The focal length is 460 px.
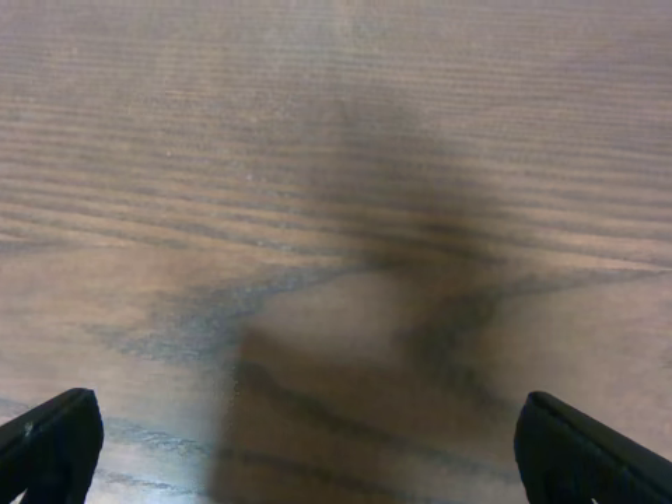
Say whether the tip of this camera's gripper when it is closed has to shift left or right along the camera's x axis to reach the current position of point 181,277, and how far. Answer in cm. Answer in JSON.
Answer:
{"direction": "left", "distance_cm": 5.5}

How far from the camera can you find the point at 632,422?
0.169 m

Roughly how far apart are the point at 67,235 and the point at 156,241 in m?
0.039

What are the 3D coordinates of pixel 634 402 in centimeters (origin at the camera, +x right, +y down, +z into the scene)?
(10.8, 5.5, 17.1)

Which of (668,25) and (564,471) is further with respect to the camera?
(668,25)

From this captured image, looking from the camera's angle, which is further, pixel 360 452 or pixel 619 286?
pixel 619 286

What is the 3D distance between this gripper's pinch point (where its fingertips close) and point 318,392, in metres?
0.075

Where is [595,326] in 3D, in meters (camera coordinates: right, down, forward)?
(0.099, 0.029, 0.181)

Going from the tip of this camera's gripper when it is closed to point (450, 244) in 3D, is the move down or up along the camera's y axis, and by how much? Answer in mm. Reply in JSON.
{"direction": "up", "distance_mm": 37}

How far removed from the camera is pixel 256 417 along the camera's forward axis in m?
0.164

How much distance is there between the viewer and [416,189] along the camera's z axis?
0.199 m

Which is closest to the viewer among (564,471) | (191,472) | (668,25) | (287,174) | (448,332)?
(564,471)

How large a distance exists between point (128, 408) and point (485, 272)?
14.7 cm

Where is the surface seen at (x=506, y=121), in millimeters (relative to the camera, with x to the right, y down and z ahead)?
(77, -60, 214)

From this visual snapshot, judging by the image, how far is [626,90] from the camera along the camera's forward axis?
22.2cm

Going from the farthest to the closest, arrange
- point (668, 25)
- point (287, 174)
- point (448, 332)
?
point (668, 25) > point (287, 174) > point (448, 332)

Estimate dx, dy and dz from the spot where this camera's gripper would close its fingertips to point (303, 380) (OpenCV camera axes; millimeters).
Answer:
(-5, 14, 74)

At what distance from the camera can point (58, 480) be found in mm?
79

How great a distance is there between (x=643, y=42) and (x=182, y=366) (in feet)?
0.863

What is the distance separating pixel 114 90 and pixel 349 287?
0.492 ft

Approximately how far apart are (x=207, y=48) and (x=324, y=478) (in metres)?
0.202

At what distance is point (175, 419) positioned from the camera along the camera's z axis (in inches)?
6.38

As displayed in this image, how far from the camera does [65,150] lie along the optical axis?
0.658ft

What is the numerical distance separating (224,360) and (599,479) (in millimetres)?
128

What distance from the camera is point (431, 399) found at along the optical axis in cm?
16.9

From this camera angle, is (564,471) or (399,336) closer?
(564,471)

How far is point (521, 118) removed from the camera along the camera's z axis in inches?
8.44
